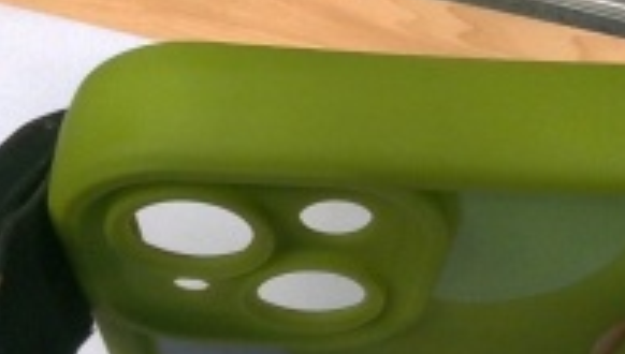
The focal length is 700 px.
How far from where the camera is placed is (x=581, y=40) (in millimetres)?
435

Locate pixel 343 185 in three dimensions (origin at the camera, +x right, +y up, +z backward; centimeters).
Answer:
(0.3, -0.1, -6.6)

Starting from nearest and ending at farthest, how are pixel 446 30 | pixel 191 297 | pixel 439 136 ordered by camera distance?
pixel 439 136, pixel 191 297, pixel 446 30

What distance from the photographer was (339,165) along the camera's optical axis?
0.210 feet

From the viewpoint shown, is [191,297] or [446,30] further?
[446,30]

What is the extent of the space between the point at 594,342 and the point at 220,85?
0.194 feet

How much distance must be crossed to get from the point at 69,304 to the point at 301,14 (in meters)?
0.39

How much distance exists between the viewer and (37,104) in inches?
15.42

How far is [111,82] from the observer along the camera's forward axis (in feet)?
0.23

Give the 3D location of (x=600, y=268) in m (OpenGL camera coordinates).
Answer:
(0.032, -0.010, -0.079)

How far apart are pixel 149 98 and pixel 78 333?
0.111 ft

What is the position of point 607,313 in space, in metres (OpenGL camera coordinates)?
(0.035, -0.016, -0.086)

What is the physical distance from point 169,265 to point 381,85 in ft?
0.11

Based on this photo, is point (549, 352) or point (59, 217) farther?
point (549, 352)

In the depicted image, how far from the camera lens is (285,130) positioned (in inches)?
2.55

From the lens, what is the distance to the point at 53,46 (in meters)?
0.41

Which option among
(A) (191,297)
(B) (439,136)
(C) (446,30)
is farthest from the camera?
(C) (446,30)

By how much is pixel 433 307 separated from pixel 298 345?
1.9 cm

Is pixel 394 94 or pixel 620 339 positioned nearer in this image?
pixel 394 94

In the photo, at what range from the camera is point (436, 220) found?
0.232 feet

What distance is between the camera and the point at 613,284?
0.266 feet

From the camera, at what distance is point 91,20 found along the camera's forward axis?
44.8 centimetres
